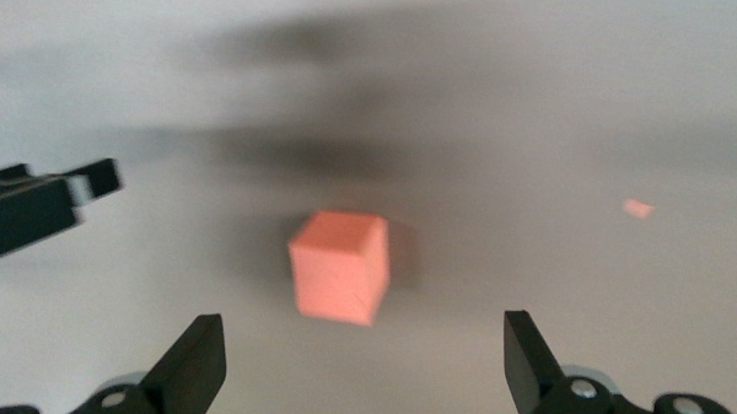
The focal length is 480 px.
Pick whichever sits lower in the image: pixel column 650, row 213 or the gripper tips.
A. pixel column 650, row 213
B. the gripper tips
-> B
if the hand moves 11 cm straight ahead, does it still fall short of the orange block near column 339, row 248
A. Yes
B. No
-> A
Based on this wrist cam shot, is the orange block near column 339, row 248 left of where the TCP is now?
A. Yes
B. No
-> A
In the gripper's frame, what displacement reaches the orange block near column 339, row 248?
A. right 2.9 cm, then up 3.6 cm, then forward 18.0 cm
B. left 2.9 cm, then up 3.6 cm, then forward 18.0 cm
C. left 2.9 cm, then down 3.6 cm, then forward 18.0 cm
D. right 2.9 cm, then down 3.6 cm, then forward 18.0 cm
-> C
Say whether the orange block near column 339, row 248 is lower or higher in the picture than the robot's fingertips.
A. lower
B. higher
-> B
